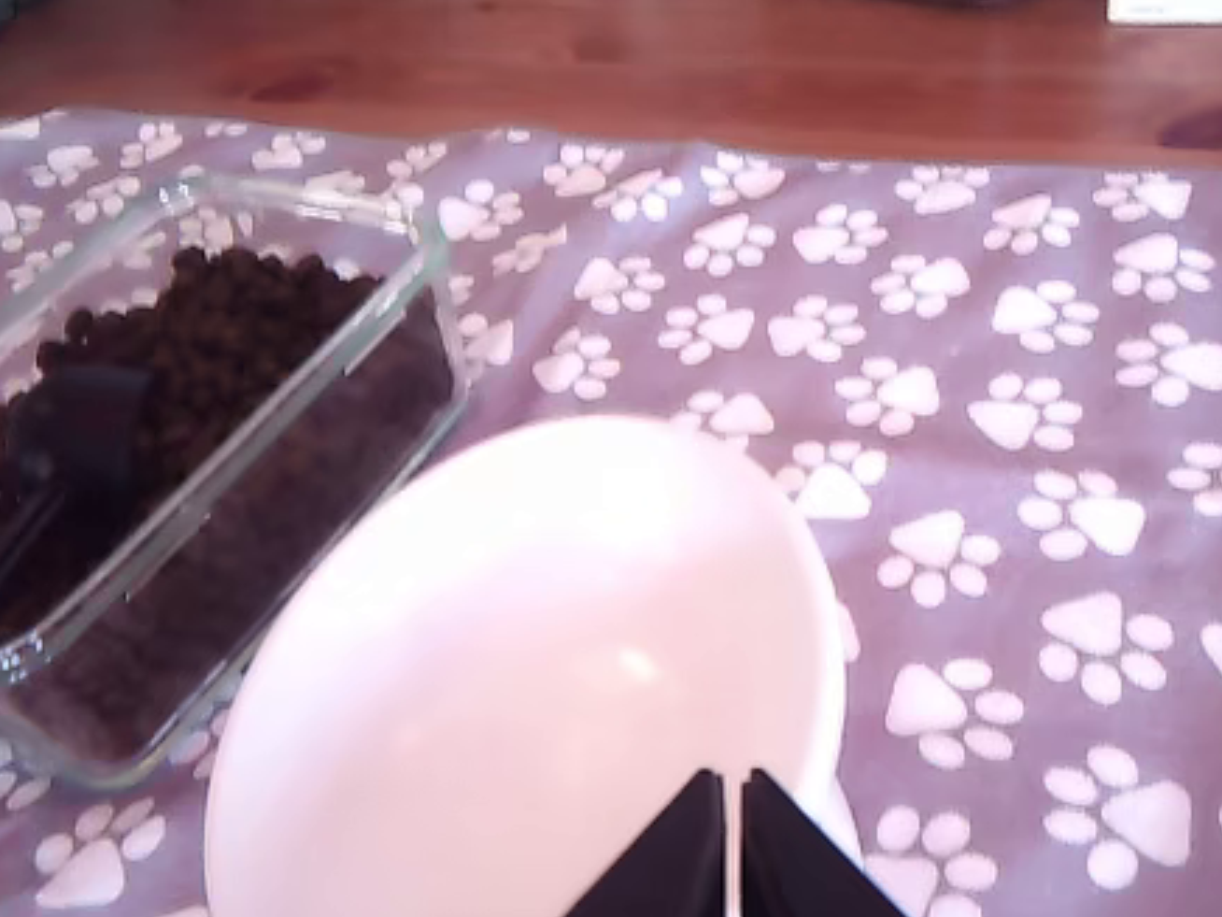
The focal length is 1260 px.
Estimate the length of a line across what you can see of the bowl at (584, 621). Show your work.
Physical size: about 13.0 cm
Edge pixels: (207, 877), (810, 536)
Size in the image = sqrt((810 - 207)^2 + (877 - 536)^2) = 693 px
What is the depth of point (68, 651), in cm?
28.6
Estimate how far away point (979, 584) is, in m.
0.327
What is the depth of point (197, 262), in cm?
40.7
